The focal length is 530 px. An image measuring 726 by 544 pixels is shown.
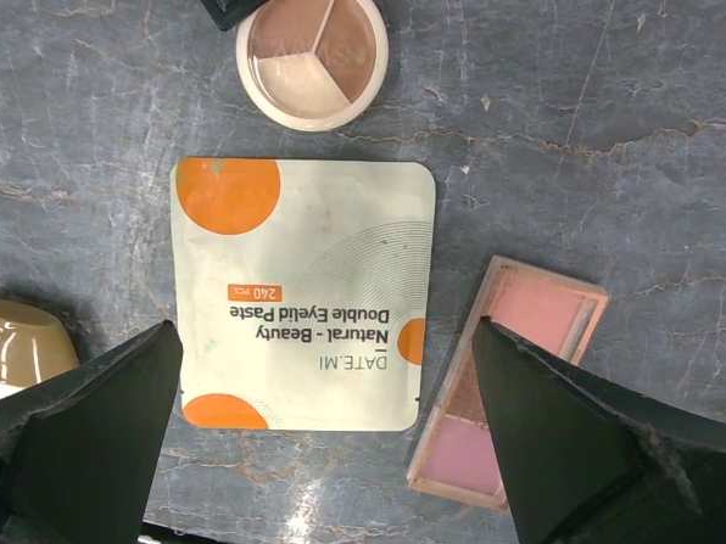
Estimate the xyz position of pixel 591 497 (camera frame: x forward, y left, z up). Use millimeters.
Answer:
(85, -36, -36)

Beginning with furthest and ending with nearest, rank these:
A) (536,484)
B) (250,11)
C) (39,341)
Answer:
(39,341), (250,11), (536,484)

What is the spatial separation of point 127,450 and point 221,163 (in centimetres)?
11.4

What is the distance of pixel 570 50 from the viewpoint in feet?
0.61

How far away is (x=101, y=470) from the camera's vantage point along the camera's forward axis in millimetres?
96

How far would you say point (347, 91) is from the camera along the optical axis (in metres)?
0.17

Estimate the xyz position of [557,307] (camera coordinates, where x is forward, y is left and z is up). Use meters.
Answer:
(0.204, -0.074, -0.013)

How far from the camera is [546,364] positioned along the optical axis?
0.356 feet

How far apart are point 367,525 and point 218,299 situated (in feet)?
0.41

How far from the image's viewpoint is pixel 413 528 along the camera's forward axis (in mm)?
242

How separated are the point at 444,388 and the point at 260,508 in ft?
0.34

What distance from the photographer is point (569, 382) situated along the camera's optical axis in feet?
0.32

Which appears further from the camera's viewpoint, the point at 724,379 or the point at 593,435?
the point at 724,379

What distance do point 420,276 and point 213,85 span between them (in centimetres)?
10.4

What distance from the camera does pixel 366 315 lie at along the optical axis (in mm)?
208

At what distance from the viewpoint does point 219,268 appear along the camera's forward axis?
0.20 m

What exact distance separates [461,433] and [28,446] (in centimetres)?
17.6

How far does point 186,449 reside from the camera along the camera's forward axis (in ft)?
0.74

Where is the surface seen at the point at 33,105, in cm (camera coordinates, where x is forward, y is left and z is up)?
(18.4, 12.0, 6.1)

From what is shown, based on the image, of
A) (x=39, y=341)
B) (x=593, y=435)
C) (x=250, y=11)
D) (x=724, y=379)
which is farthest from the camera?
(x=724, y=379)

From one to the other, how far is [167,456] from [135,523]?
0.12 m

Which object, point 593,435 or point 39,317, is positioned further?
point 39,317

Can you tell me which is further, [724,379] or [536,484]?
[724,379]
